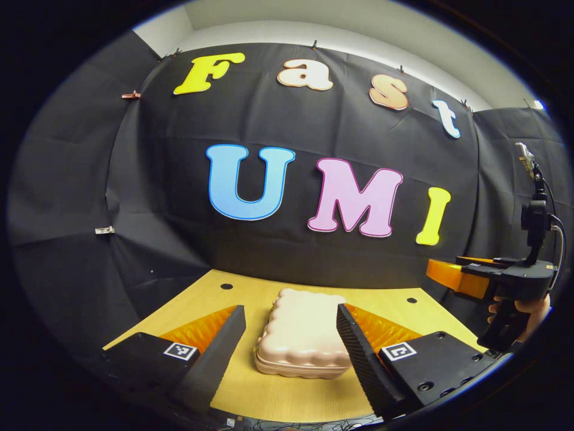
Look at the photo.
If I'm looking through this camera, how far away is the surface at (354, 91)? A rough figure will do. about 71cm
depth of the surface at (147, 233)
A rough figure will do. about 78cm
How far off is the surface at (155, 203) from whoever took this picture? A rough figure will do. about 82cm
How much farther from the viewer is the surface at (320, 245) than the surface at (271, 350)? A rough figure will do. about 48cm
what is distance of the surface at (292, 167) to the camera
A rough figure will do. about 78cm
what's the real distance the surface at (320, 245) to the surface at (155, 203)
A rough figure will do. about 86cm
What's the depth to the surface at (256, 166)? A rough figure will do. about 77cm
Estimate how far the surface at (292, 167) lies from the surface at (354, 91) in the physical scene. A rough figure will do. about 55cm
